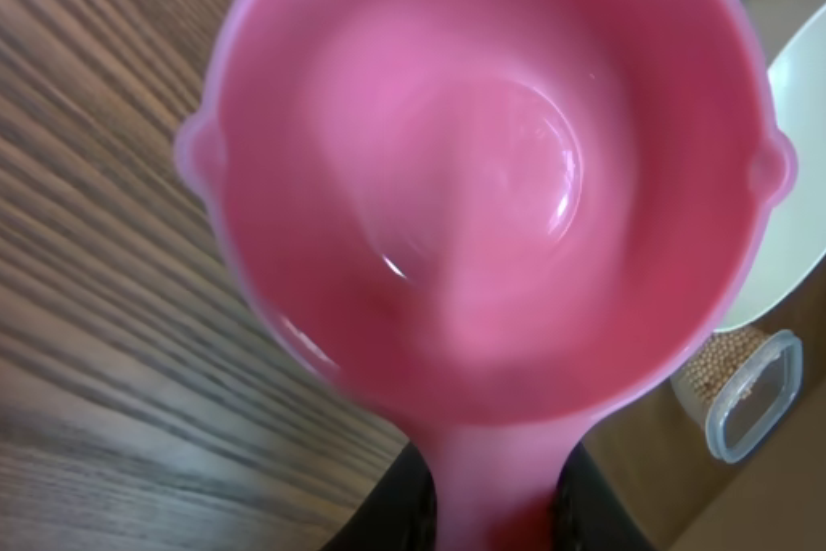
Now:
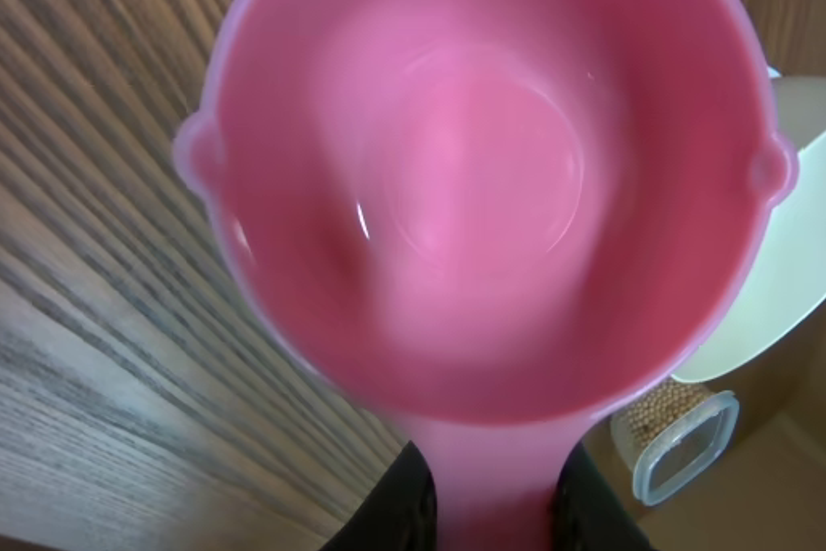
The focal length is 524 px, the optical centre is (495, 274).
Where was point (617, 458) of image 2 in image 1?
[688, 419]
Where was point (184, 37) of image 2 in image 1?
[139, 118]
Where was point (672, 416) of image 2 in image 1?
[732, 368]
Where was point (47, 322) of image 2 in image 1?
[93, 408]
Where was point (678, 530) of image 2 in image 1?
[778, 481]
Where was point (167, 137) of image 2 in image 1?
[152, 214]
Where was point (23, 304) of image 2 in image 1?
[68, 396]
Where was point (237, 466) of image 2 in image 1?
[307, 505]
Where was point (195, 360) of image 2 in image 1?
[238, 414]
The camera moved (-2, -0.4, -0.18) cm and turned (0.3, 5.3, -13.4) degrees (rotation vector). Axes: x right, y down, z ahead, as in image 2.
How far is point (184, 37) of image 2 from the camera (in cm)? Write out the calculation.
Match in image 1: (139, 118)
Lens distortion: small
With the camera's turn undone = (139, 118) rotated by (-0.3, -5.3, 13.4) degrees = (115, 21)
Parallax in x = 115 - 184 = -69 px
Pixels from centre = 115 - 495 = -380 px
Depth = (focal length × move right - pixels from centre × move ahead) / parallax = (524 × (-2) - (-380) × (-0.18)) / (-69) = (-1048 - 68.4) / (-69) = -1116.4 / (-69) = 16.2 cm
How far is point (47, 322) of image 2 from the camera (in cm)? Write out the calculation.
Match in image 1: (93, 408)
Lens distortion: small
With the camera's turn undone = (93, 408) rotated by (-0.3, -5.3, 13.4) degrees = (-13, 311)
Parallax in x = -13 - 47 = -60 px
Pixels from centre = -13 - 495 = -508 px
Depth = (focal length × move right - pixels from centre × move ahead) / parallax = (524 × (-2) - (-508) × (-0.18)) / (-60) = (-1048 - 91.44) / (-60) = -1139.44 / (-60) = 19.0 cm
